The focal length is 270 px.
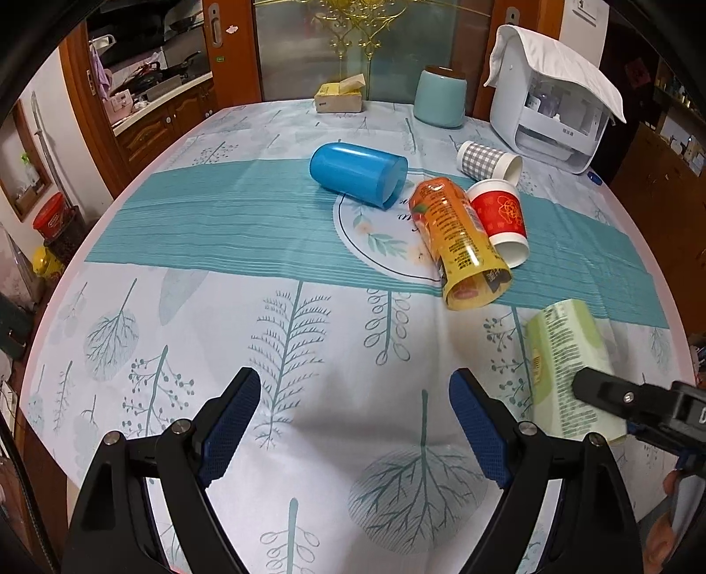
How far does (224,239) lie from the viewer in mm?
276

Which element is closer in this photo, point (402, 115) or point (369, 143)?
point (369, 143)

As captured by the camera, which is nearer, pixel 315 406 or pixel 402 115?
pixel 315 406

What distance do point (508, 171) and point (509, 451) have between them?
15.67 inches

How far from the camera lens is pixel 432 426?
0.582 ft

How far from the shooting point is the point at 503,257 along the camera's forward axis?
0.245 meters

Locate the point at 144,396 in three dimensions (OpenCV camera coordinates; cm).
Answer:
(-18.2, 8.5, 17.7)

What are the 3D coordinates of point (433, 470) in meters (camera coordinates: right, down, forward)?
(0.058, 0.120, 0.158)

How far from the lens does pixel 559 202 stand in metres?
0.354

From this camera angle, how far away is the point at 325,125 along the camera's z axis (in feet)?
1.493

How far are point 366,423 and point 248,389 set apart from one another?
107mm

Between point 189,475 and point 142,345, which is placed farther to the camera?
point 142,345

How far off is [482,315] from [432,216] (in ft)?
0.334

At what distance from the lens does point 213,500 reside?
0.140m

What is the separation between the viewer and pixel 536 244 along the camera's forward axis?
0.287 m

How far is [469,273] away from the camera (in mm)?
187

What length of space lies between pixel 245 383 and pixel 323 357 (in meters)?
0.109

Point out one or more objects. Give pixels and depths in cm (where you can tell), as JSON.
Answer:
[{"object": "red cup", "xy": [501, 217], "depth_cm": 22.6}, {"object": "blue cup", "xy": [358, 172], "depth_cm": 26.8}, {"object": "white appliance", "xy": [556, 93]}, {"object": "grey checked cup", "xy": [488, 161], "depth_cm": 30.5}, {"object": "orange cup", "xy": [459, 241], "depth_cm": 20.5}, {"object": "teal canister", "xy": [441, 104], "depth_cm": 42.9}]
